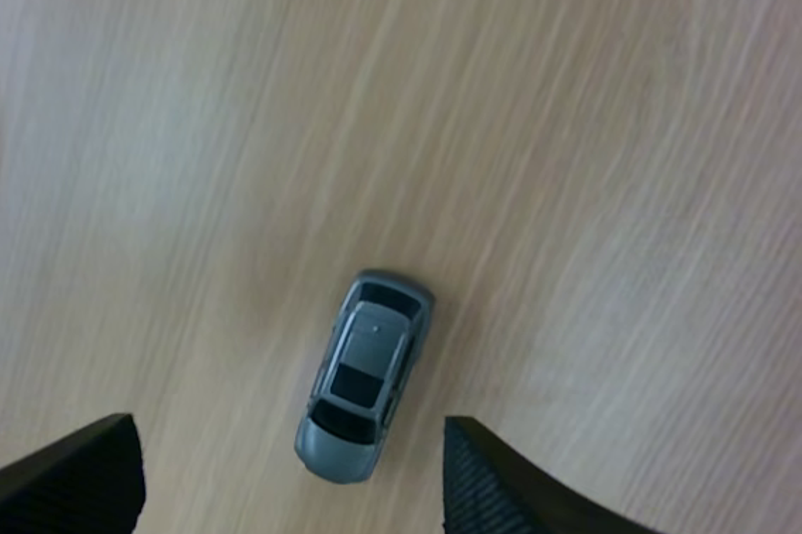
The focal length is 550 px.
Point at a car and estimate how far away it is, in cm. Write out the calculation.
Position in the image: (380, 331)
Edges: (322, 478), (401, 275)
Size in pixels = sqrt((401 - 322)^2 + (478 - 275)^2) = 218 px
Real size: about 6.8 cm
Depth = focal length * real size / size in pixels = 550 * 6.8 / 218 = 17.2 cm
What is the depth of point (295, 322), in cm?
17.9
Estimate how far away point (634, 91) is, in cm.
15.6
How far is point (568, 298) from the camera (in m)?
0.168
